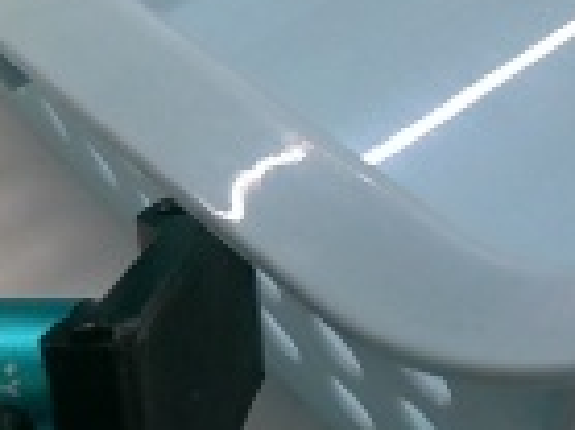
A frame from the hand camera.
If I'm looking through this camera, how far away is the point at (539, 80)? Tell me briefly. It's about 185 millimeters away.
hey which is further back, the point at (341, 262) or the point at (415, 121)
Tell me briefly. Probably the point at (415, 121).
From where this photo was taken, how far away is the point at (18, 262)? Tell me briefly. Maybe 172 millimeters.
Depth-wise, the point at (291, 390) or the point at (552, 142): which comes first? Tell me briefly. The closer one is the point at (291, 390).
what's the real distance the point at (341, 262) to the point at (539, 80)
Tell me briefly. Straight line: 124 millimeters.
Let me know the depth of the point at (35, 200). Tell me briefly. I'd estimate 182 millimeters.
